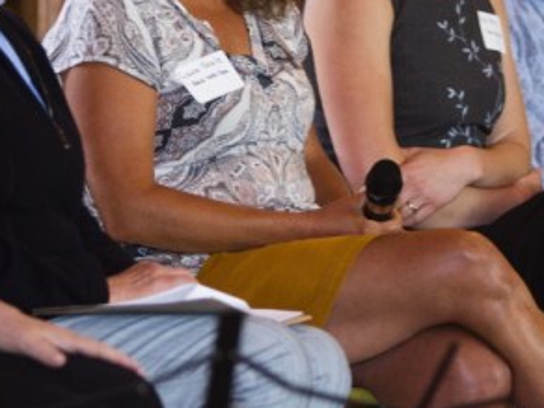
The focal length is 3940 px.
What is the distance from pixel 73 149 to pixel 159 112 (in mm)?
648

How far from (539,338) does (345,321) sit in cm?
27

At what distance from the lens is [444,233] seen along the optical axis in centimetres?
493

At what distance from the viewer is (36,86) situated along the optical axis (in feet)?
15.8

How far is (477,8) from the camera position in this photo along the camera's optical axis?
633 centimetres

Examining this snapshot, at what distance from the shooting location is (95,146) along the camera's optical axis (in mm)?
5213

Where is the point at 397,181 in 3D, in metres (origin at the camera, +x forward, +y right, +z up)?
(5.20, 0.17, 0.03)

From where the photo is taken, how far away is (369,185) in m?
5.24

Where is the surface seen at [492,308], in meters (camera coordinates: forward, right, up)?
(4.80, 0.27, -0.13)

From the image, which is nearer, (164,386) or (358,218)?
(164,386)

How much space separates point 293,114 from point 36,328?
65.5 inches

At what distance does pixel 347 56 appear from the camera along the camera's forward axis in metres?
5.94

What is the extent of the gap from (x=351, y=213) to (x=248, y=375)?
1.19m

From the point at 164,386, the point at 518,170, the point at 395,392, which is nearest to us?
the point at 164,386

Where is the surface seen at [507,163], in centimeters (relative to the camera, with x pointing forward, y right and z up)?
(610, 37, 6)

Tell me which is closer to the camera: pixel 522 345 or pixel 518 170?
pixel 522 345

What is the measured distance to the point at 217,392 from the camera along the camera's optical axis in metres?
3.47

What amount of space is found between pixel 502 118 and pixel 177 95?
3.55 ft

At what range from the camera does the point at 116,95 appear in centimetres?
522

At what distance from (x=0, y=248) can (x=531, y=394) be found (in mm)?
752

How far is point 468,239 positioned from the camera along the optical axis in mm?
4873

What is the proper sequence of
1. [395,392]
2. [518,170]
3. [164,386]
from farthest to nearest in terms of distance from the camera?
[518,170]
[395,392]
[164,386]

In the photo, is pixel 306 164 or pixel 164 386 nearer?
pixel 164 386
